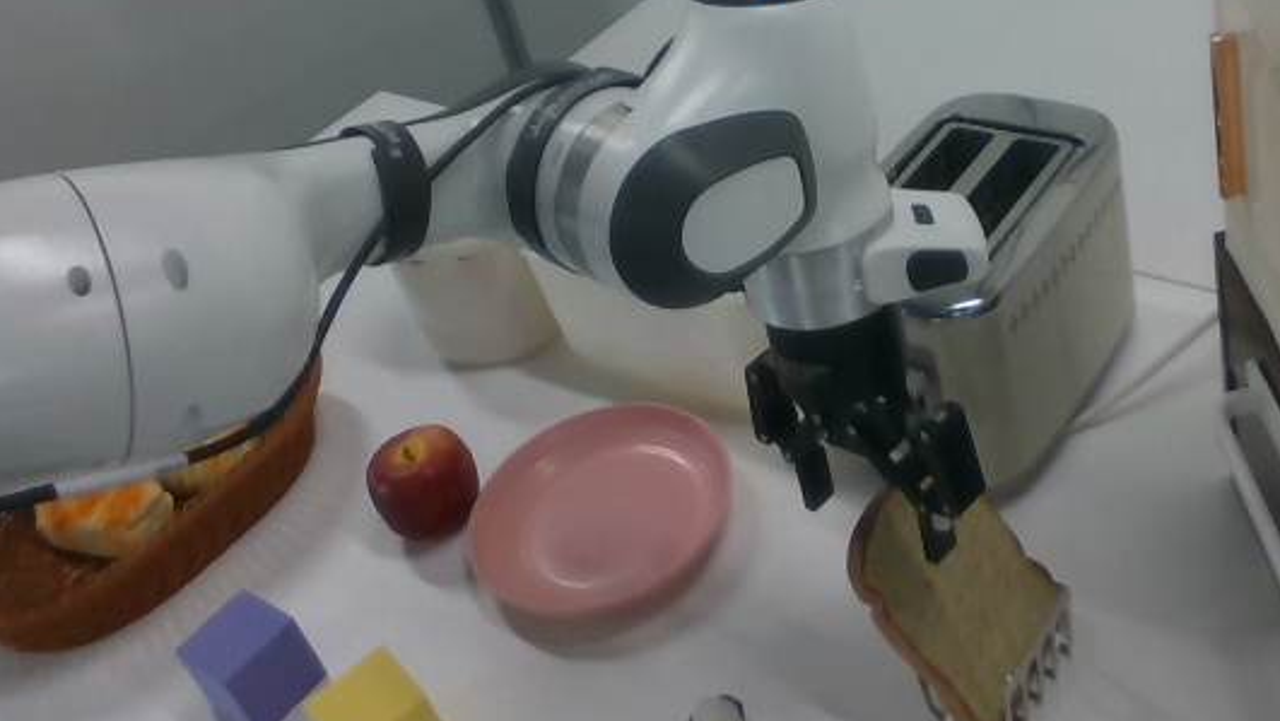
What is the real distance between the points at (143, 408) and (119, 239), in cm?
6.0
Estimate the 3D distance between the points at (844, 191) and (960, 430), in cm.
15.6
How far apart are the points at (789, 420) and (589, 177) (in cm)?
28.5
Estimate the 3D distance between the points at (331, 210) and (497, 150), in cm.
9.3
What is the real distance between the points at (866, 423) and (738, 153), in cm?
21.7
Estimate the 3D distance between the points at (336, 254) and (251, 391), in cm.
13.6
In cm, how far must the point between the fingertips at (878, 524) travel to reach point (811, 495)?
4.5
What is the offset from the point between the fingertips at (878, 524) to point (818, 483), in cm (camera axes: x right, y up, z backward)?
-3.5, 1.9, -2.2
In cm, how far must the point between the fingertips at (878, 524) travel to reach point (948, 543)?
5.8
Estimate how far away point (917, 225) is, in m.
0.758
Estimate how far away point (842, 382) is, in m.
0.775
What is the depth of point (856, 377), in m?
0.774
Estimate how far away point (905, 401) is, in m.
0.800
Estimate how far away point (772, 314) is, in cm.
76.0
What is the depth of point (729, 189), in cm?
65.8
